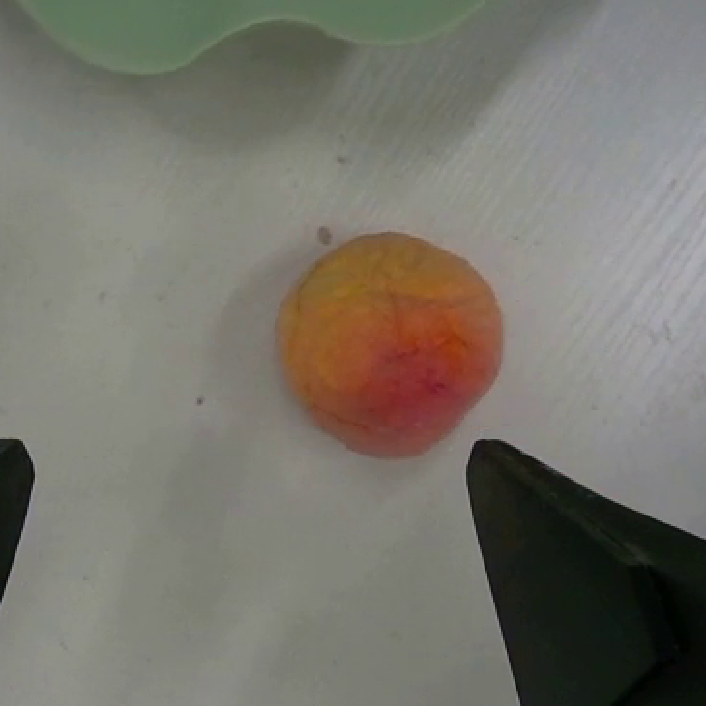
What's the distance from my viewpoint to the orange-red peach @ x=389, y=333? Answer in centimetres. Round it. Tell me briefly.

19 cm from the camera.

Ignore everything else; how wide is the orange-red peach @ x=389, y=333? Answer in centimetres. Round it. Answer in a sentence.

My estimate is 6 cm.

